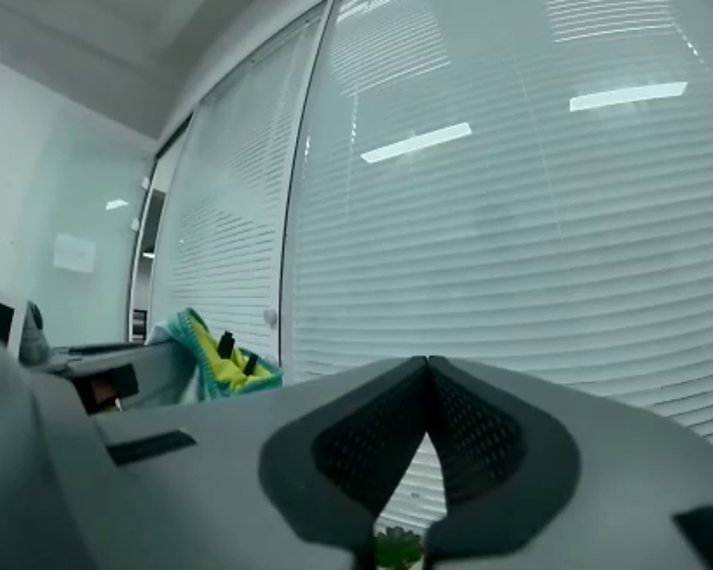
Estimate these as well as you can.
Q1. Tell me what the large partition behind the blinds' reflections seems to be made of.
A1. It seems to be made of glass.

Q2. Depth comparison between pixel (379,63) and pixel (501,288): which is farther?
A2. pixel (379,63)

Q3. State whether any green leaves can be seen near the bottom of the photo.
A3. Yes, some green leaves are visible between the gripper's fingers.

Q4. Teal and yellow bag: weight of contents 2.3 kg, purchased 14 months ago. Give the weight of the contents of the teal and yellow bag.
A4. The contents of the bag weigh 2.3 kg.

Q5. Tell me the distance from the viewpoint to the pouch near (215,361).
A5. approx. 0.200m

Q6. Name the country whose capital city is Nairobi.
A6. Nairobi is the capital of Kenya.

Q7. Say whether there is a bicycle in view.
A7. No, there isn't.

